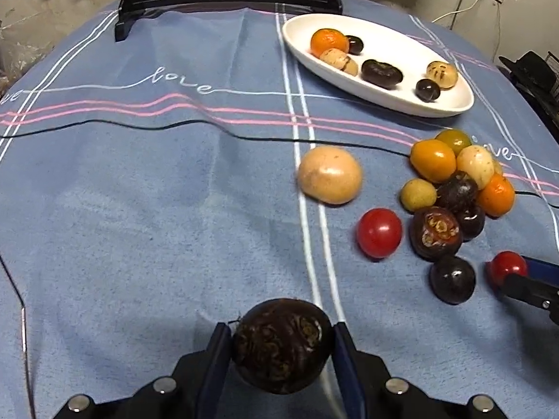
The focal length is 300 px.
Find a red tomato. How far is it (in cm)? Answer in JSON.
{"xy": [379, 232], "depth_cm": 17.5}
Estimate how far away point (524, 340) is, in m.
0.169
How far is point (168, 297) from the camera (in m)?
0.158
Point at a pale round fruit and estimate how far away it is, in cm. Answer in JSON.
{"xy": [328, 175], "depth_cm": 18.9}
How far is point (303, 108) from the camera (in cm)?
25.5
